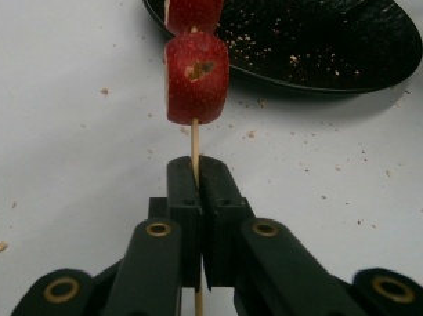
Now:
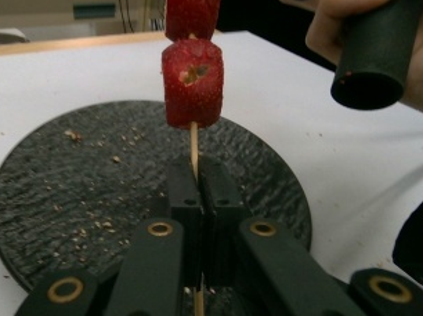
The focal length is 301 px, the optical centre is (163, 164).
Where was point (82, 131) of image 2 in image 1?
out of view
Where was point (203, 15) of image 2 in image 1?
moved
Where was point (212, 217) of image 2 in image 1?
on the gripper
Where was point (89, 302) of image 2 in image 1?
on the gripper
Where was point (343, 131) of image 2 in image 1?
out of view
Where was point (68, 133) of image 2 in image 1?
out of view
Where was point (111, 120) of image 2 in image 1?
out of view
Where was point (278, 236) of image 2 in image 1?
on the gripper
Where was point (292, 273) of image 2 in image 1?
on the gripper
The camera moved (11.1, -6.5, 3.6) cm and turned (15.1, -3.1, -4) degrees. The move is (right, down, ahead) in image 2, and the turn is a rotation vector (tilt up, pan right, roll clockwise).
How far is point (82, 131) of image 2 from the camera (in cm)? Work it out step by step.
In image 1: out of view, so can't triangulate
Depth by eye ~ 24.8 cm
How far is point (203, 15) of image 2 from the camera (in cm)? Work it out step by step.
In image 1: it moved, so can't triangulate
Depth by eye ~ 10.4 cm
